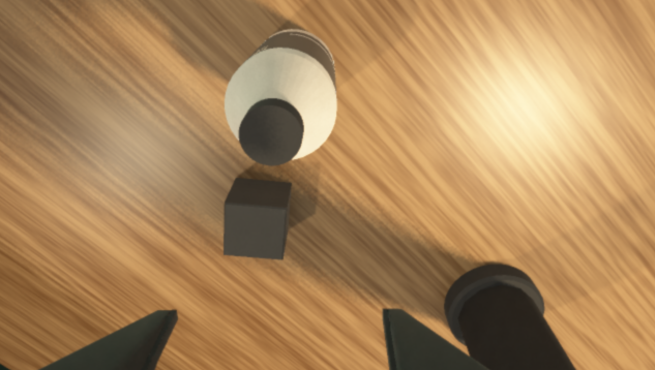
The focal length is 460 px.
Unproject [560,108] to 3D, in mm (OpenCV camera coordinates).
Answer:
(188, -63, 365)

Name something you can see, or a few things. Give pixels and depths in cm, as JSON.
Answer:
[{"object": "cube", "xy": [257, 218], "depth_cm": 35.5}, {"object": "bottle", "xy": [285, 98], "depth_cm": 22.5}]

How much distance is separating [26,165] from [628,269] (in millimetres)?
546

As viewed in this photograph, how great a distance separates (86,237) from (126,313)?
89mm

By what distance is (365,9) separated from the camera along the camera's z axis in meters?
0.33

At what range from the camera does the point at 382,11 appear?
33.4 cm

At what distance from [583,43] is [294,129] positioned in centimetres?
26.2

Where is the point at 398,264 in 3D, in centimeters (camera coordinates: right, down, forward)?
(6.6, 7.3, 43.0)

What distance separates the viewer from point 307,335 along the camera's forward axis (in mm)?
467

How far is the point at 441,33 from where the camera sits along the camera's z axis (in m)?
0.34

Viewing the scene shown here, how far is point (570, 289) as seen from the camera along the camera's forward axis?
0.44 meters

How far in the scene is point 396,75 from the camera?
1.164 feet

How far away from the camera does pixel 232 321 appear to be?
46.0 cm

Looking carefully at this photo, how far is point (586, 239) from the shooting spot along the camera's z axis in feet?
1.37
